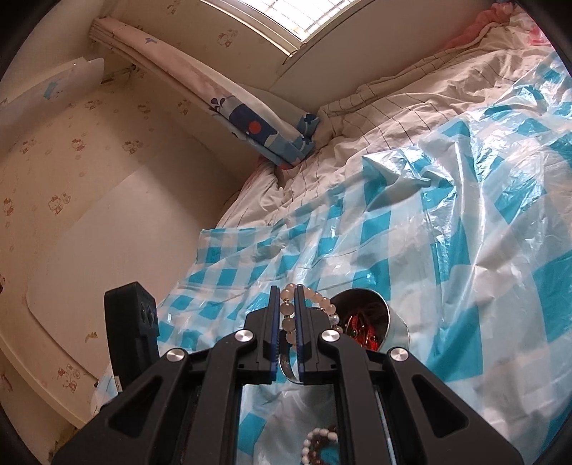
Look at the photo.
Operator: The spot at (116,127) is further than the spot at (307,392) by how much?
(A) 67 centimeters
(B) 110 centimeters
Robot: A
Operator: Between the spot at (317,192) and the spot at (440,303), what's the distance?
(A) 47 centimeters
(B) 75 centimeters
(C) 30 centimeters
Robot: A
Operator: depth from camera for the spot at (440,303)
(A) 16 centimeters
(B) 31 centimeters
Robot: A
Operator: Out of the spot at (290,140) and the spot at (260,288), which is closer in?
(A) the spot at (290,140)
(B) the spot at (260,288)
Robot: B
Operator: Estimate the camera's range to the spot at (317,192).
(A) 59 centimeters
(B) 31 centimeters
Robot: A
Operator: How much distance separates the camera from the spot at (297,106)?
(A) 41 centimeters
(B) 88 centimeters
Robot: B
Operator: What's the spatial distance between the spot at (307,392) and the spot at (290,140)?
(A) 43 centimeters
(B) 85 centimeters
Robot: B
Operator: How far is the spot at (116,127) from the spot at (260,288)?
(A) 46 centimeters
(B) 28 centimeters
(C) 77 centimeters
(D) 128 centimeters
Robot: D
